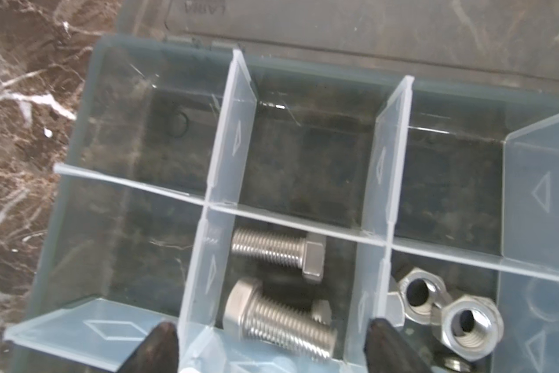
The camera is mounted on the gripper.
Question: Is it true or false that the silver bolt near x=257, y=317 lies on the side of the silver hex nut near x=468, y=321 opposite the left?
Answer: False.

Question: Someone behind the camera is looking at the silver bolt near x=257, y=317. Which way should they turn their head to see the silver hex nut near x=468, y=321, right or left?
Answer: Right.

